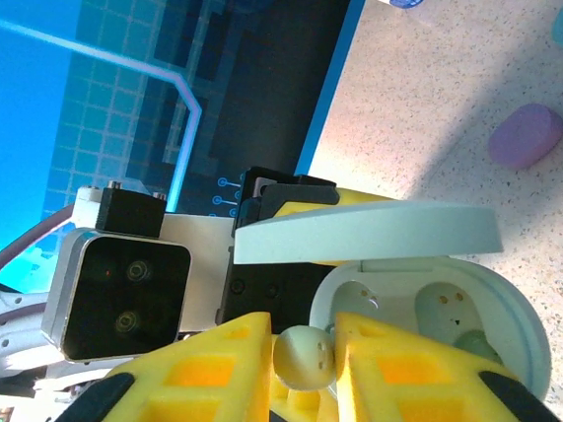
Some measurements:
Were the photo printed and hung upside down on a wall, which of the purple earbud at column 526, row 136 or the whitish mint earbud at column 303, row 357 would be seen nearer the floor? the purple earbud
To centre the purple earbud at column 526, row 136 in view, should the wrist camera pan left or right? right
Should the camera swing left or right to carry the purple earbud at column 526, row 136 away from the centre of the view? left
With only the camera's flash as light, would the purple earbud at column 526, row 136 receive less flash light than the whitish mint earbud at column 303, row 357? yes
